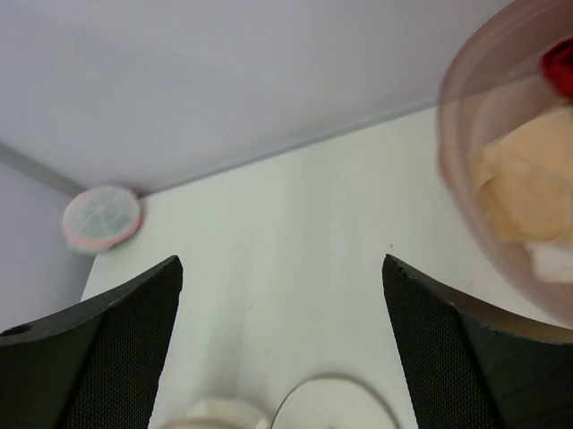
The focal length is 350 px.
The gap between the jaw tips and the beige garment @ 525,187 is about 13 inches.
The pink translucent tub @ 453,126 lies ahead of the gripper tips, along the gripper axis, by 10 inches.
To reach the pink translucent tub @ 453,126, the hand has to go right.
